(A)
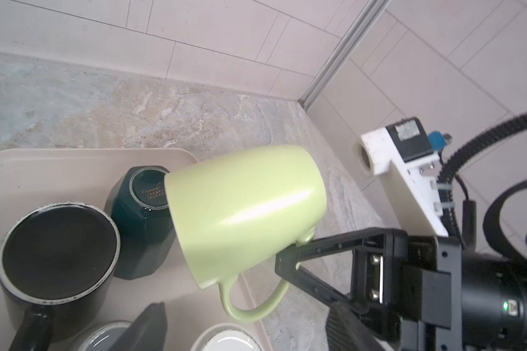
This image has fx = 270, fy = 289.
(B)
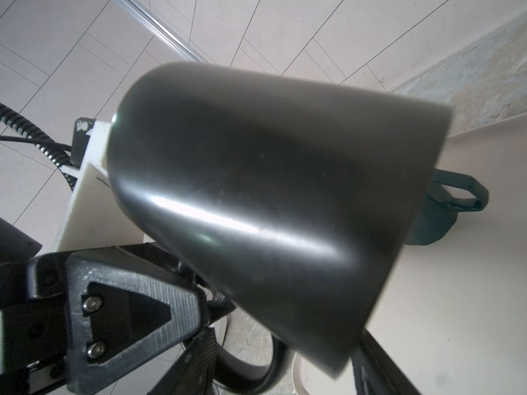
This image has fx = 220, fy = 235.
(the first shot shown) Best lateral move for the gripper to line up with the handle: left.
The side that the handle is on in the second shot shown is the right.
